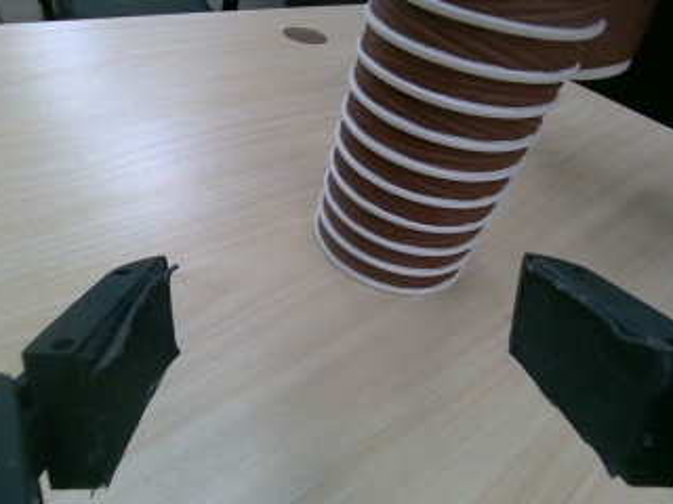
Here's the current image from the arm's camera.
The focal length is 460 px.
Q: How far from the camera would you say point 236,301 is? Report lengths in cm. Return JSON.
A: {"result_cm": 21.3}
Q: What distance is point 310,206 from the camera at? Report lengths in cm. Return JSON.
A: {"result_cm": 27.6}
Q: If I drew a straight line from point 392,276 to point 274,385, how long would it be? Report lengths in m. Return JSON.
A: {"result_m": 0.082}
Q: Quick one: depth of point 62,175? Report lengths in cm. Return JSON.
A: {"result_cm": 24.8}
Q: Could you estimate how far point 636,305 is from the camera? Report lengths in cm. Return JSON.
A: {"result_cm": 7.9}
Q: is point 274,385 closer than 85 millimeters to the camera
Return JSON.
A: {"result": false}
